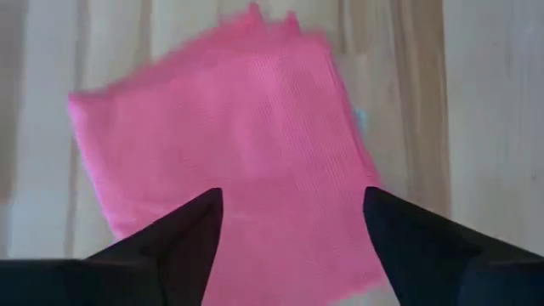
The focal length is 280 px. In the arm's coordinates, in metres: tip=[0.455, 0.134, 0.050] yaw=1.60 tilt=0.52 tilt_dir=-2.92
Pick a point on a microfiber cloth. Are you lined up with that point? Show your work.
Microfiber cloth: pixel (229, 119)
Going straight down, the gripper lands at: (297, 198)
Offset right in the picture ≈ -0.040 m
Offset up in the picture ≈ 0.047 m
Picture right, in the arm's axes = (cos(yaw), sin(yaw)) = (cos(1.60), sin(1.60)) = (-0.029, 1.000)
Picture up, in the arm's axes = (-sin(yaw), cos(yaw)) = (-1.000, -0.029)
Move = offset right · picture right + offset up · picture up = -0.040 · (-0.029, 1.000) + 0.047 · (-1.000, -0.029) = (-0.046, -0.041) m
New position = tip + move = (0.455, 0.134) + (-0.046, -0.041) = (0.409, 0.093) m
Length of the move = √((-0.046)² + (-0.041)²) = 0.062 m
Lined up (within 0.02 m)? 0.062 ≥ 0.02, so no
